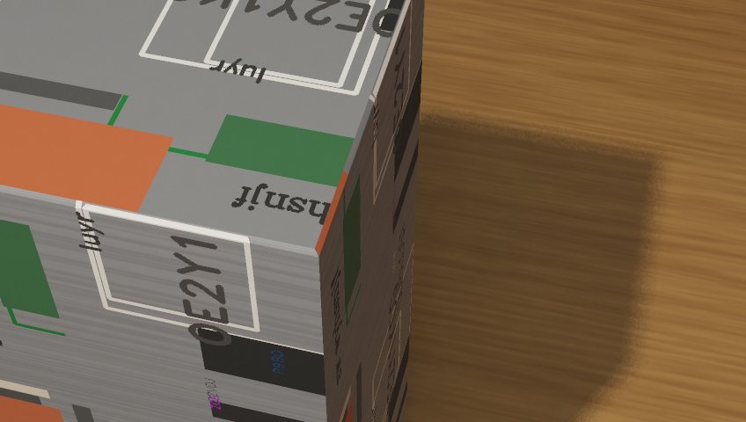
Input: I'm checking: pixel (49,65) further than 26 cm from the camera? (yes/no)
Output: No
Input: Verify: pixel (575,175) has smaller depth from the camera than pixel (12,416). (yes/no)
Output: No
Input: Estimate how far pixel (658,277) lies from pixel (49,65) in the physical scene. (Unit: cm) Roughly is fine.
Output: 25 cm
